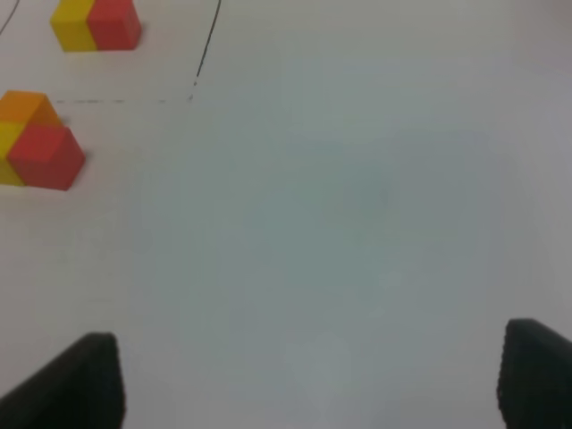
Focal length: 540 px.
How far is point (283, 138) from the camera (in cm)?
50.0
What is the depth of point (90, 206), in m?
0.47
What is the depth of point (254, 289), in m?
0.40
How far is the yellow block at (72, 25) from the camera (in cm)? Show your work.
Real span ≈ 3.9 cm
Opposite edges: (52, 26), (88, 25)
Span in the image = √((88 - 52)² + (26 - 25)²) = 36 px
Distance from the camera = focal length × real span / span in the image = 540 × 3.9 / 36 = 58.5 cm
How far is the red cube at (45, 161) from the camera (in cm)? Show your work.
Real span ≈ 5.3 cm
Opposite edges: (42, 187), (50, 127)
Span in the image = √((50 - 42)² + (187 - 127)²) = 61 px
Distance from the camera = focal length × real span / span in the image = 540 × 5.3 / 61 = 46.9 cm
